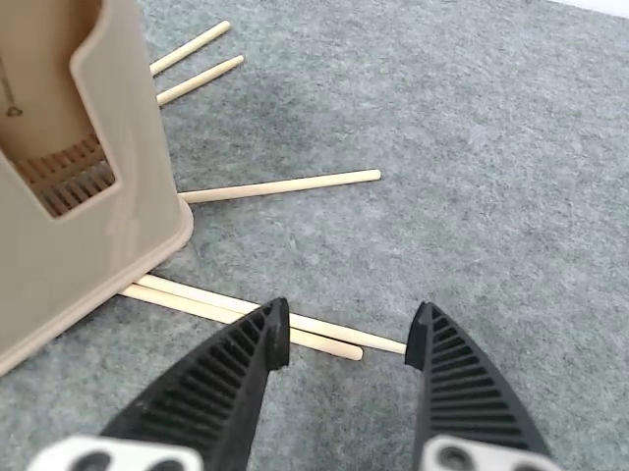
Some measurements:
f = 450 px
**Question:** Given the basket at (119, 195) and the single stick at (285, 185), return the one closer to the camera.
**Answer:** the basket

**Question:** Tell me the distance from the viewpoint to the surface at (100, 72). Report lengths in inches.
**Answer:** approximately 4.6in

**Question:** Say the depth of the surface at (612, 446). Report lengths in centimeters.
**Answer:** approximately 17.2cm

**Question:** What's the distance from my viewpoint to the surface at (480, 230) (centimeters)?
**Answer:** approximately 22.3cm

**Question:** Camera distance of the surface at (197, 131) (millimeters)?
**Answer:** approximately 245mm

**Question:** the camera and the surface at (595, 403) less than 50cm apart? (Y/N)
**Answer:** Y

